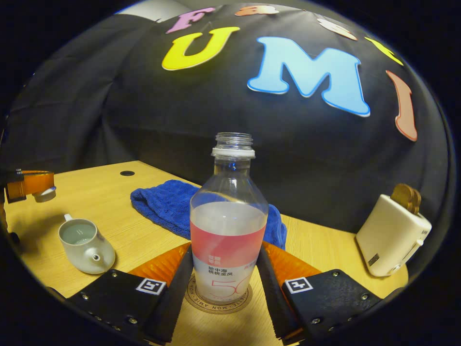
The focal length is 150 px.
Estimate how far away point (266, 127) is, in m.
0.380
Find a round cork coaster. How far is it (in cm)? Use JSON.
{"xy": [191, 286], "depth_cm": 13.8}
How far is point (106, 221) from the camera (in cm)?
23.1
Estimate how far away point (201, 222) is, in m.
0.087
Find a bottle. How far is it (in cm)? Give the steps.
Location: (228, 202)
Endpoints: (190, 218), (266, 218)
Size in pixels = 266 - 190 = 76 px
Actual size ~ 4.8 cm
Depth = focal length * actual size / size in pixels = 150 * 4.8 / 76 = 9.5 cm
